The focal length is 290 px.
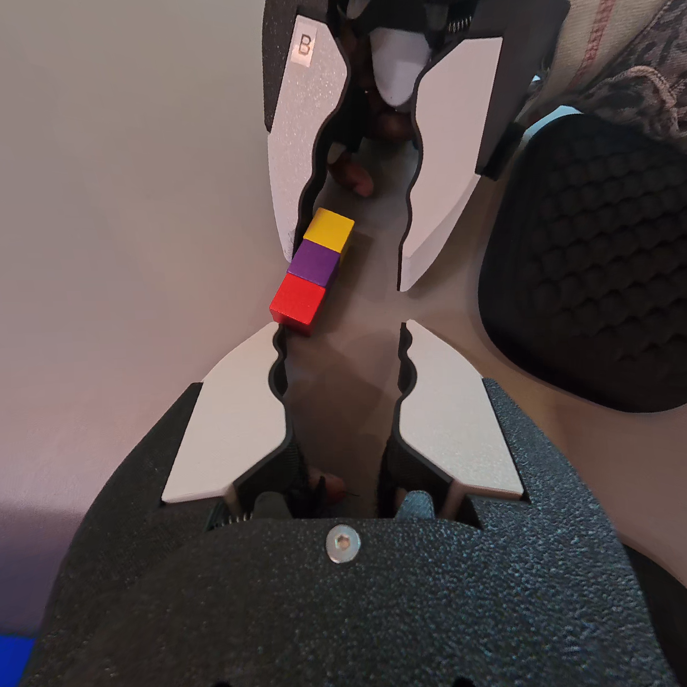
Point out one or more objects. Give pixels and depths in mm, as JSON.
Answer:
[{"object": "tabletop", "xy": [130, 223], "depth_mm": 157}, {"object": "red cube", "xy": [297, 303], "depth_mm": 132}]

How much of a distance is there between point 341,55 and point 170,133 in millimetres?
124

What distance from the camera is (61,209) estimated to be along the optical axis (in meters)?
0.155

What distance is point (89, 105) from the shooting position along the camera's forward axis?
0.174m

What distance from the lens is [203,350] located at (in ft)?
0.467

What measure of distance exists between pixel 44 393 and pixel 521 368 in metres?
0.231

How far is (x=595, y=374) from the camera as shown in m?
0.141

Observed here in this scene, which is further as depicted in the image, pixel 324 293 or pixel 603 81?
pixel 603 81

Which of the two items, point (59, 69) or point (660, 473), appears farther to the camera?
point (59, 69)

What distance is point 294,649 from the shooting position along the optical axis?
39 mm

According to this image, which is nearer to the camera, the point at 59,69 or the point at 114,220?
the point at 114,220

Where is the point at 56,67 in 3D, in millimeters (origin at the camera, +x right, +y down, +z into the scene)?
(-179, -172, 179)

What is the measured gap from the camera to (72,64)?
181 mm

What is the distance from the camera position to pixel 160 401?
0.134 meters

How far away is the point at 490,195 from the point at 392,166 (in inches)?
2.57

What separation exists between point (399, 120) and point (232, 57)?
0.136 meters

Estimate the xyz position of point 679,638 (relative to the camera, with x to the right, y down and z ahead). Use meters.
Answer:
(0.128, 0.113, 0.110)

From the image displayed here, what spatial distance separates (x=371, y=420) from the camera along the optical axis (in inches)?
5.53
